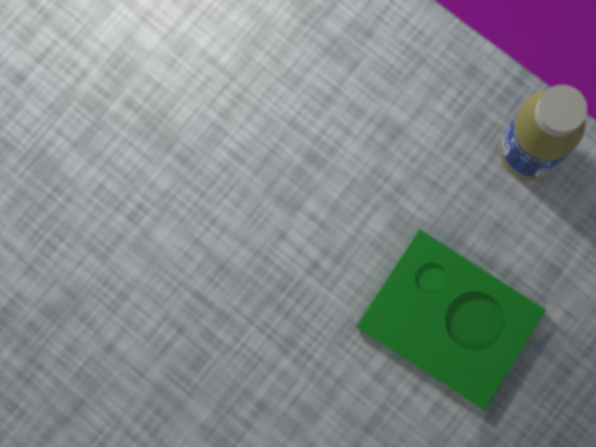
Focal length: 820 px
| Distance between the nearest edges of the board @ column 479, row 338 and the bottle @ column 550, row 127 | 7.4 cm |
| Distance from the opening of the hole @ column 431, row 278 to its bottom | 0.4 cm |
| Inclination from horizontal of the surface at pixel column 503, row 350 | 0 degrees |
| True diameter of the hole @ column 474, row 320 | 4.3 cm |
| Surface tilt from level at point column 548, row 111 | 1 degree |
